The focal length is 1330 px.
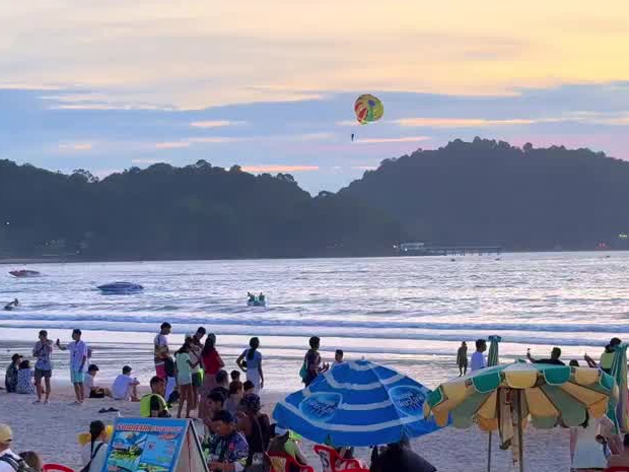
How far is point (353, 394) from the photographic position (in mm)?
13202

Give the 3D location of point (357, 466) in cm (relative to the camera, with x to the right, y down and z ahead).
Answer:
(48, 258, 1479)

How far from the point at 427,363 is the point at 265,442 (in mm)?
26969

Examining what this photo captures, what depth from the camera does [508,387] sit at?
39.0 feet

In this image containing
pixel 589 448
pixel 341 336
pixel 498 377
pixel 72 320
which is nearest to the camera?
pixel 498 377

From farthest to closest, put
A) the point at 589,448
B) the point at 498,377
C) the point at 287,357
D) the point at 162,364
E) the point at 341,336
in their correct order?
the point at 341,336
the point at 287,357
the point at 162,364
the point at 589,448
the point at 498,377

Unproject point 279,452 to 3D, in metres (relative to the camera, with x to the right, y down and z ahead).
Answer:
(-0.35, 2.18, 13.34)

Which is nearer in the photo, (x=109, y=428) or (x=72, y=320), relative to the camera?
(x=109, y=428)

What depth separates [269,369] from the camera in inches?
1516

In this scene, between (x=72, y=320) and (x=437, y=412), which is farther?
(x=72, y=320)

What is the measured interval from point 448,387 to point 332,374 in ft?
5.70

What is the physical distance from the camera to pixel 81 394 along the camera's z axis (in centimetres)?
2760

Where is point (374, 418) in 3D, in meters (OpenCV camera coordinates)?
(0.59, 1.78, 12.91)

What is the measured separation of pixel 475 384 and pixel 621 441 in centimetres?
576

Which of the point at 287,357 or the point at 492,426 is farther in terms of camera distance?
the point at 287,357

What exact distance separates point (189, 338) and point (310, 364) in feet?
7.99

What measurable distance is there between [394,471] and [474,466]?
634cm

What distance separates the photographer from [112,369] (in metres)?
38.8

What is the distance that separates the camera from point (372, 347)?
166ft

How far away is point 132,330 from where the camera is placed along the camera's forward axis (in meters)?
63.7

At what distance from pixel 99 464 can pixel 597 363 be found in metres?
17.8

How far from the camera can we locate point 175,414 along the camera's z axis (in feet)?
83.6

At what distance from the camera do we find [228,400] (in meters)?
18.0
